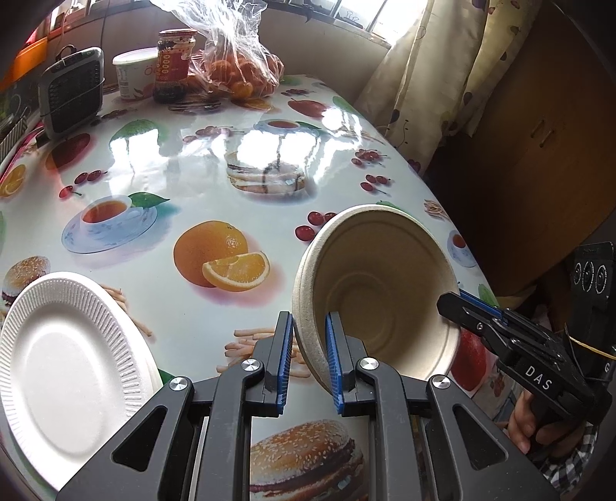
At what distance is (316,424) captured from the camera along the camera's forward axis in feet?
0.47

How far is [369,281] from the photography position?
18.0 cm

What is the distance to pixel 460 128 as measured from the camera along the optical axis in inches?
28.81

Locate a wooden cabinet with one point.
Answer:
[539,146]

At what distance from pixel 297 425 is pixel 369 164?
357 millimetres

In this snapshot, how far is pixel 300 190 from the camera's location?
0.26 m

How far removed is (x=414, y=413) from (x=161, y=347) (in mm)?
158

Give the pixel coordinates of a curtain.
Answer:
(435, 69)

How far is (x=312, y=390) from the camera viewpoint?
158 millimetres

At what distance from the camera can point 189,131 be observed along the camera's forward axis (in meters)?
0.26

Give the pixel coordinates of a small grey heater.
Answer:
[71,90]

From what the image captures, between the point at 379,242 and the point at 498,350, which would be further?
the point at 379,242

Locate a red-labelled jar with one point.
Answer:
(173, 65)

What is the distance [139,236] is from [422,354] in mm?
251

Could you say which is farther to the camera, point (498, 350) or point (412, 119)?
point (412, 119)

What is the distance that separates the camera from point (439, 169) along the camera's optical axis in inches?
34.59

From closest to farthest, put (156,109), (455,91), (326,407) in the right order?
(326,407) → (156,109) → (455,91)

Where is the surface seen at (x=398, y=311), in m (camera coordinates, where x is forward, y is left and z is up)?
(0.179, -0.074, -0.043)

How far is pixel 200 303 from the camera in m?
0.16

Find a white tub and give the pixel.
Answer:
(133, 74)

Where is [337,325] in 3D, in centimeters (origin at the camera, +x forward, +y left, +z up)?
(10.7, -1.5, -3.1)

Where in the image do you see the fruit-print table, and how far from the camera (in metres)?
(185, 161), 0.229 metres

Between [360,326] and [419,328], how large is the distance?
0.161 feet
